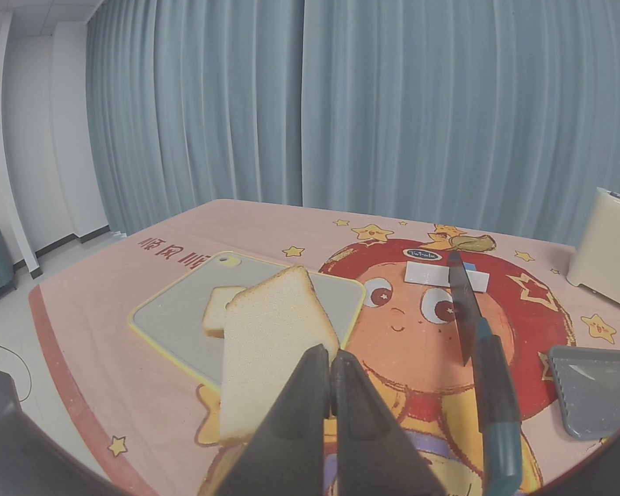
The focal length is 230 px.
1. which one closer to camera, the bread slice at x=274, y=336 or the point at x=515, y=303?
The bread slice at x=274, y=336.
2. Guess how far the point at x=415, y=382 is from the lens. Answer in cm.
17 centimeters.
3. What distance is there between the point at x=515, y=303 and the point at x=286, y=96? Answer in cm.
111 centimeters.
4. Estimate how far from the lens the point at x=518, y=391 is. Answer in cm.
13 centimeters.
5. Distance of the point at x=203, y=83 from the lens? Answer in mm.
1080 millimeters.
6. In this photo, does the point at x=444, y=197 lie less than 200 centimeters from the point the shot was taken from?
Yes.
